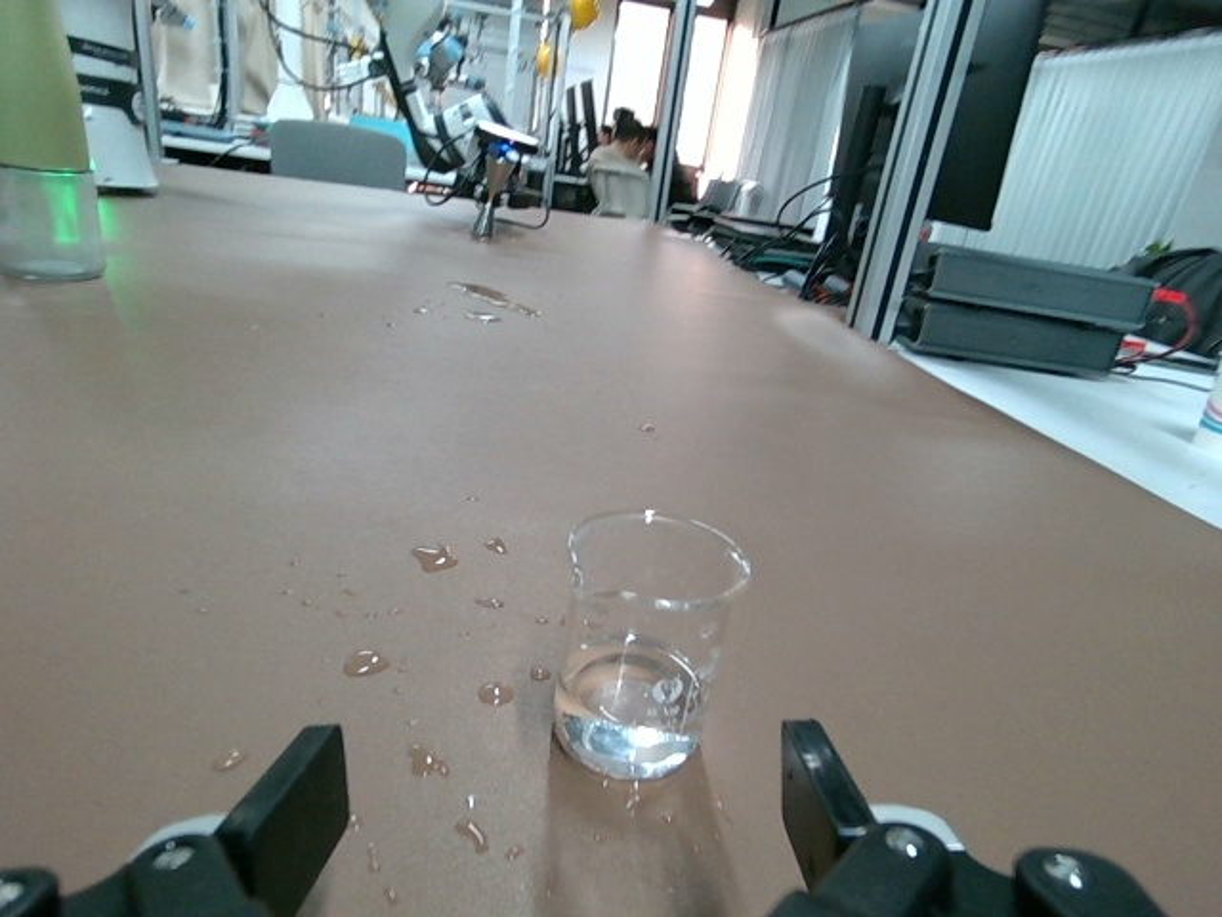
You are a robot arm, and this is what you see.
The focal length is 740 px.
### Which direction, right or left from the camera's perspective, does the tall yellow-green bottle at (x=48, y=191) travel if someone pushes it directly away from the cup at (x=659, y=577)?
left

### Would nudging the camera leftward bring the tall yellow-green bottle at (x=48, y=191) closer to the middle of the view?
yes

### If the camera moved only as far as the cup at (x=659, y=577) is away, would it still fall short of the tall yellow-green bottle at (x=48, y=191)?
yes

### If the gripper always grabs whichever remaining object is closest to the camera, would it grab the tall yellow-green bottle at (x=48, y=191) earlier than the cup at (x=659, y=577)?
no

